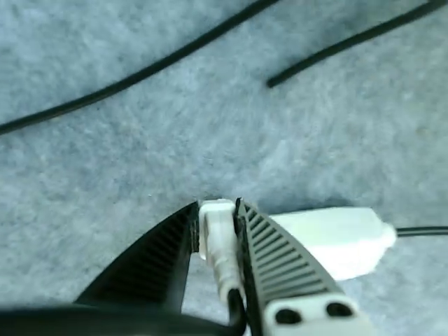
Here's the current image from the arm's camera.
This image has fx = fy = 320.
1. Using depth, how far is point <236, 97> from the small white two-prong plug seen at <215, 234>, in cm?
approximately 5.3 cm
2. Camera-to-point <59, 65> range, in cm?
approximately 11.5 cm
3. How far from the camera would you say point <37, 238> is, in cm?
approximately 14.7 cm
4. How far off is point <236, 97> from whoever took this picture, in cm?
approximately 12.1 cm
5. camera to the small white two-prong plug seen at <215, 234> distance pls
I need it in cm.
approximately 11.6 cm
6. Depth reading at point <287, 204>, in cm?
approximately 14.2 cm
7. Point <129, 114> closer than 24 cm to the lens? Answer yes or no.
yes
